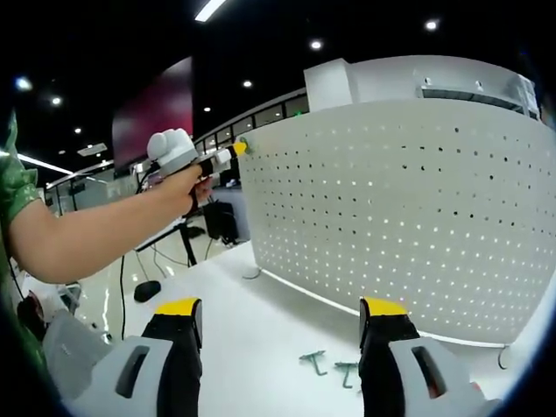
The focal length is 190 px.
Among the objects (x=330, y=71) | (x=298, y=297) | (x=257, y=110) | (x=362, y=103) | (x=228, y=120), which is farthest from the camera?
(x=228, y=120)

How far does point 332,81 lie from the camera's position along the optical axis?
2.135 m

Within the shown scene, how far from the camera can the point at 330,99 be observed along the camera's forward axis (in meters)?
2.262

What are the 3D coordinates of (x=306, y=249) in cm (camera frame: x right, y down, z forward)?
(5.7, 8.1, 35.7)

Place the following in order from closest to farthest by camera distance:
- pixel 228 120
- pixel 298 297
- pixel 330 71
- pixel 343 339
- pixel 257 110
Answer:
pixel 343 339
pixel 298 297
pixel 330 71
pixel 257 110
pixel 228 120

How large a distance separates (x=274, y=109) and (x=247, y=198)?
4173 mm

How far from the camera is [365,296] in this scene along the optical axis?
280mm

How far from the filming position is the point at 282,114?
12.469 ft

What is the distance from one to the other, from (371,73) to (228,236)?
3.249 metres

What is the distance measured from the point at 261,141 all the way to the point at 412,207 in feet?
1.003

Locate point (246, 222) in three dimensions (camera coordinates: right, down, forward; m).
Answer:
(-0.428, 0.184, 2.487)

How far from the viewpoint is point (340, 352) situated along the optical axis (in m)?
0.224

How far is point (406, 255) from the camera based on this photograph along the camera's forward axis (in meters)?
0.213

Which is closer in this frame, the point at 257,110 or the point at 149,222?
the point at 149,222

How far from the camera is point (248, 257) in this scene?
59.9 cm

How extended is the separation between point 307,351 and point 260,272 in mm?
284

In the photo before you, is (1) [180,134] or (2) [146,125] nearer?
(1) [180,134]

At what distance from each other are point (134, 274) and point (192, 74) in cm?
275.2

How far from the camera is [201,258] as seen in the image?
224.4cm

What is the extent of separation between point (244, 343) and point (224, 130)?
18.934 feet

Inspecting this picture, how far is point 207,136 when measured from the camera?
5702 millimetres

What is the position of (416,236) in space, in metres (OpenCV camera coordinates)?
(0.188, 0.037, 0.199)

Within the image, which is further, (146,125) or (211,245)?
(211,245)
